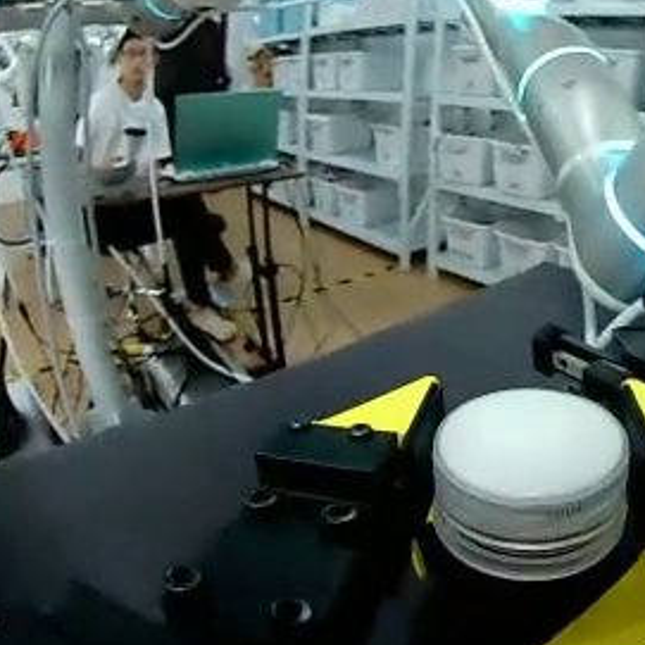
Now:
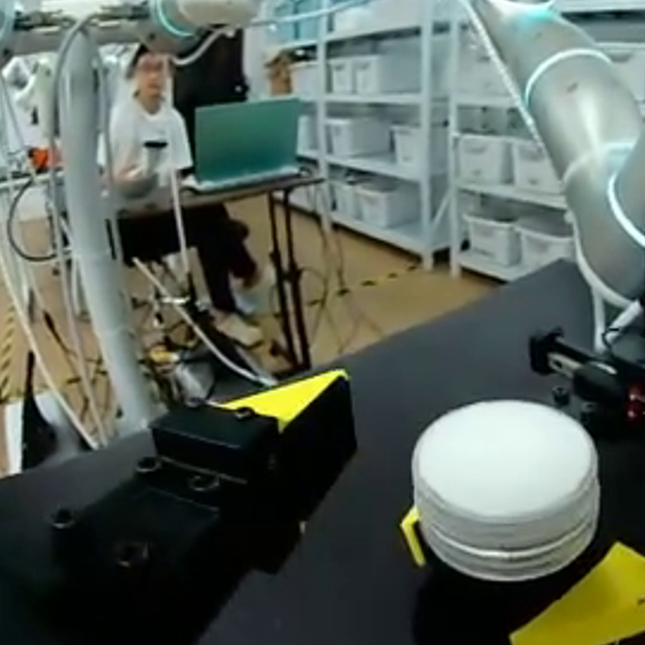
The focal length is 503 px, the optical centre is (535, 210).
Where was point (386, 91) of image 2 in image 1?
[369, 88]
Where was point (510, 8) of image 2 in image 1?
[505, 2]
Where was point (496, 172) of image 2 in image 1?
[476, 174]
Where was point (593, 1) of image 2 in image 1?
[581, 5]
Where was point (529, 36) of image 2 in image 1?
[523, 33]
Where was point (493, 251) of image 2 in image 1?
[471, 253]
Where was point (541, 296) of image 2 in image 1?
[530, 297]
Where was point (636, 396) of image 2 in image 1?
moved
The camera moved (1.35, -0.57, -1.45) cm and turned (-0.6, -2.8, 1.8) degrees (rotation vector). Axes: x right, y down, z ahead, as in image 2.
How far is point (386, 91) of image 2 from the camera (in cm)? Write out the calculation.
In image 1: (369, 88)
Lens distortion: too large to triangulate
Depth by eye: about 280.0 cm
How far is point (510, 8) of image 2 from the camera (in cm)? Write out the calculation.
In image 1: (505, 2)
Lens distortion: too large to triangulate
Depth by eye: about 57.0 cm
